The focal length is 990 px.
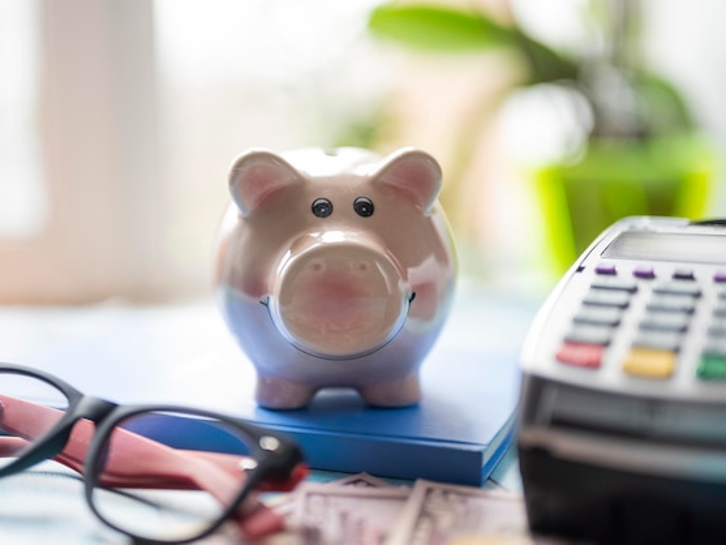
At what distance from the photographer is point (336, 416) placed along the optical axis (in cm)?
53

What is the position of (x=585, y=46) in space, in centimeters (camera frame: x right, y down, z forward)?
(22, -22, 96)

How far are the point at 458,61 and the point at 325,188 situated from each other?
1.61 ft

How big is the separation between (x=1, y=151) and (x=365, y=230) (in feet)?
1.82

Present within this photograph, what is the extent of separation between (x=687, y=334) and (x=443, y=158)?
0.62 m

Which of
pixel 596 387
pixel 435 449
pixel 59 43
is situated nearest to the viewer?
pixel 596 387

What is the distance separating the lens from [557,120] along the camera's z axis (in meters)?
1.01

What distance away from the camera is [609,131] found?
3.08ft

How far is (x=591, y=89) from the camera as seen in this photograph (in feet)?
3.10

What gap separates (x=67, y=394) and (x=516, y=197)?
26.5 inches

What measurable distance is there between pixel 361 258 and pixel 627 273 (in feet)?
0.41

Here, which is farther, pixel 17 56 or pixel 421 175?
pixel 17 56

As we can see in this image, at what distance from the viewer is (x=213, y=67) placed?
38.6 inches

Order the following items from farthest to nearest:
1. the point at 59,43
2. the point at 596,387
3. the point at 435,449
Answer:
the point at 59,43
the point at 435,449
the point at 596,387

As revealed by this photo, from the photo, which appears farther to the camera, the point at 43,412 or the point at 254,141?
the point at 254,141

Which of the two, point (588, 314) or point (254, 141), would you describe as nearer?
point (588, 314)

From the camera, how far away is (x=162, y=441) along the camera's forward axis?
0.52 m

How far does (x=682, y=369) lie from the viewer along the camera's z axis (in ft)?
1.29

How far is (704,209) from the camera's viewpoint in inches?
34.5

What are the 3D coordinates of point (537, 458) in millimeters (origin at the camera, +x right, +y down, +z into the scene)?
(70, 75, 398)

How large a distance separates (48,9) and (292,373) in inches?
20.6

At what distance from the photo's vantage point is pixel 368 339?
0.49m

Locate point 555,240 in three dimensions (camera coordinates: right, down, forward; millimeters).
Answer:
(173, -29, 888)
